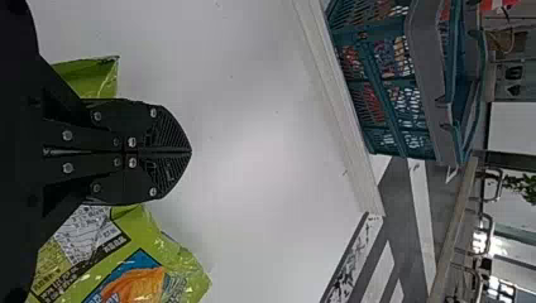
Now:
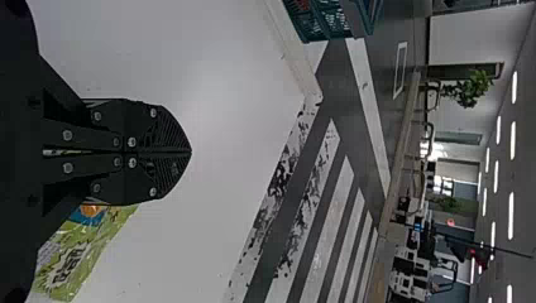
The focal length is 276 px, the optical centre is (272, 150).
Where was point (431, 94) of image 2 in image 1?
[490, 182]
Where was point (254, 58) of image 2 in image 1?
[311, 178]
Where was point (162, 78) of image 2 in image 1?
[190, 220]
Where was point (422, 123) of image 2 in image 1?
[478, 213]
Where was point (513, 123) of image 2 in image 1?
out of view
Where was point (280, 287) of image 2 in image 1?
out of view
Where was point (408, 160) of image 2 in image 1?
[459, 254]
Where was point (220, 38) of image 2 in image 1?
[275, 160]
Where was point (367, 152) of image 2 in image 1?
[411, 238]
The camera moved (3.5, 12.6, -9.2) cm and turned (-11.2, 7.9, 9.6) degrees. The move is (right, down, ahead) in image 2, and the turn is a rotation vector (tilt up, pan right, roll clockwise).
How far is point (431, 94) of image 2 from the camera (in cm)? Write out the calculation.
Match in image 1: (490, 182)
Lens distortion: small
Corrected for the turn = (490, 182) rotated by (11.2, -7.9, -9.6) degrees = (433, 97)
Shift in y = 97 - 94 = 3 px, too small to triangulate
Depth ≈ 868.7 cm
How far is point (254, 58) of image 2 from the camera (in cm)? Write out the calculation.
Match in image 1: (311, 178)
Lens distortion: small
Corrected for the turn = (311, 178) rotated by (11.2, -7.9, -9.6) degrees = (272, 120)
Shift in y = 120 - 58 = 62 px
Pixels from centre = 120 - 150 = -30 px
Depth = (focal length × move down - pixels from centre × move ahead) / shift = (276 × 12.6 - (-30) × (-9.2)) / 62 = (3477.6 - 276) / 62 = 3201.6 / 62 = 51.6 cm
